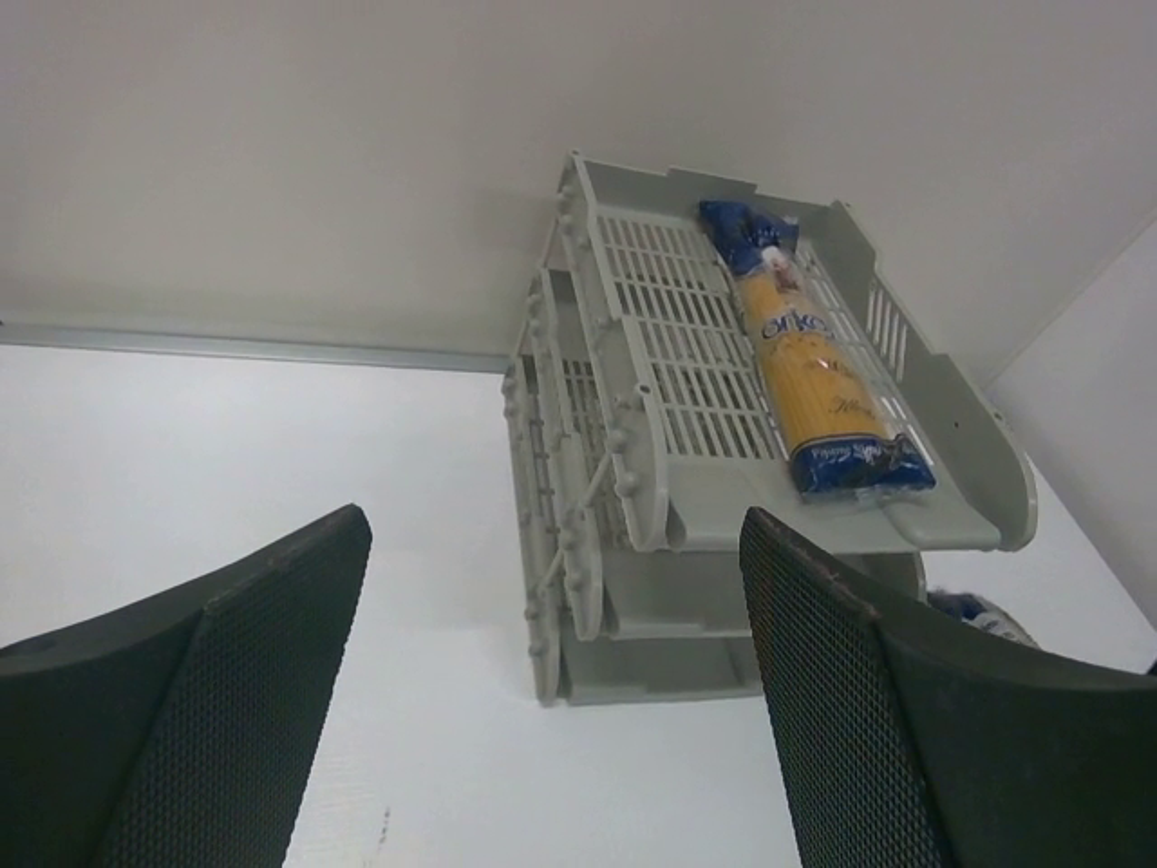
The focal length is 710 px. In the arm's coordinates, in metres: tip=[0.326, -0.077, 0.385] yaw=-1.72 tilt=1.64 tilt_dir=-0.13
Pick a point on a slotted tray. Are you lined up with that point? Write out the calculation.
Slotted tray: at (696, 456)
Going straight down, the gripper lands: below the picture
Error right in the picture ≈ 0.117 m
Error up in the picture ≈ 0.178 m
Picture right, in the arm's axes = (cos(yaw), sin(yaw)) = (cos(-1.72), sin(-1.72)) = (-0.149, -0.989)
Picture up, in the arm's axes = (-sin(yaw), cos(yaw)) = (0.989, -0.149)
Move = error right × picture right + error up × picture up = 0.117 × (-0.149, -0.989) + 0.178 × (0.989, -0.149) = (0.159, -0.142) m
New position = tip + move = (0.326, -0.077) + (0.159, -0.142) = (0.485, -0.219) m
Length of the move = √(0.159² + (-0.142)²) = 0.213 m
Lined up (within 0.02 m)? 0.213 ≥ 0.02, so no
